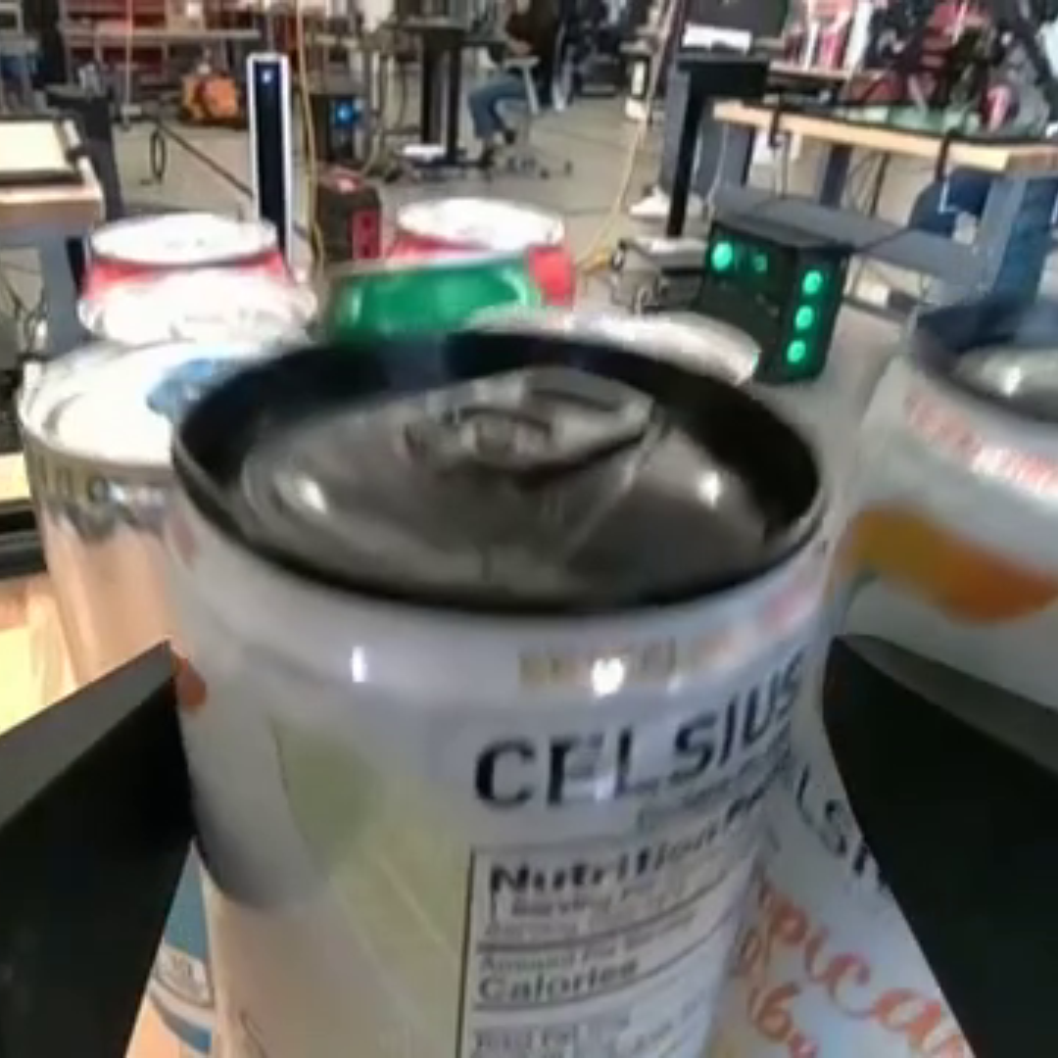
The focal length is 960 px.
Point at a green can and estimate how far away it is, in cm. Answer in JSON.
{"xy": [418, 295], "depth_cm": 23.9}
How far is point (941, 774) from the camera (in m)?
0.086
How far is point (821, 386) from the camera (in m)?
3.395
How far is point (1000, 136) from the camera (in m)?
2.875
